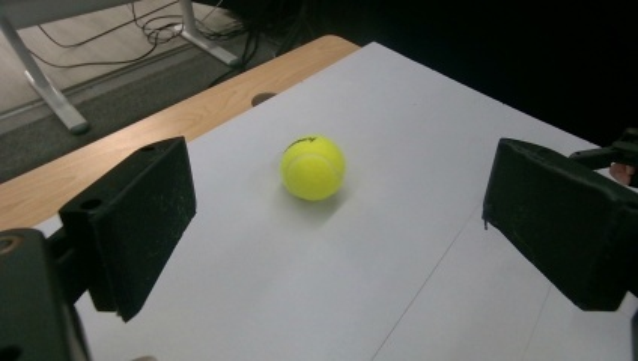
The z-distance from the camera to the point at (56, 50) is 166 centimeters.
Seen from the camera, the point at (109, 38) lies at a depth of 179 centimeters.
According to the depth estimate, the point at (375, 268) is 30 centimeters from the camera.
